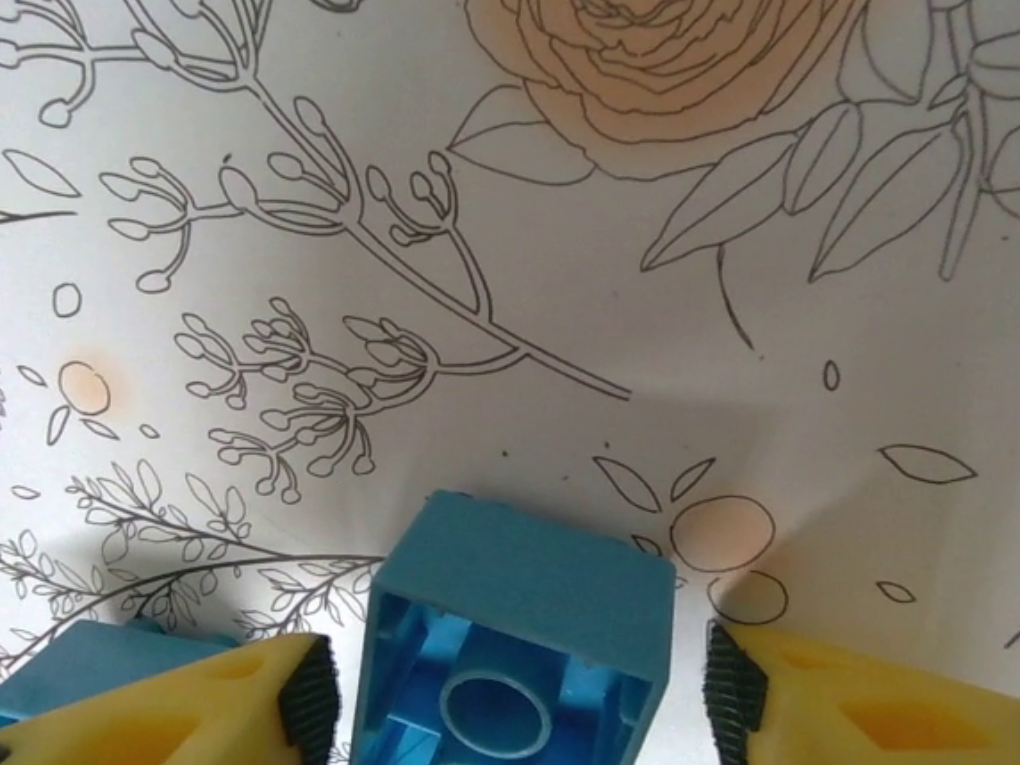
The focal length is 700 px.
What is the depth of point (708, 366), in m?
0.08
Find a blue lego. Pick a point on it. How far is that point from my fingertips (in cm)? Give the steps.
Where the fingertips would meet: pixel (522, 660), depth ≈ 9.3 cm
Blue lego: pixel (455, 703), depth ≈ 8.0 cm
Ahead = object depth - fingertip depth = 8.0 - 9.3 = -1.3 cm
Right of the fingertips ≈ -0.8 cm
Down from the fingertips ≈ 0.0 cm
Distance = √(ahead² + right² + down²) = √((-1.3)² + (-0.8)² + 0.0²) = 1.5 cm
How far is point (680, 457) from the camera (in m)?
0.08
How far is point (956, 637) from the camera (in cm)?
8.4
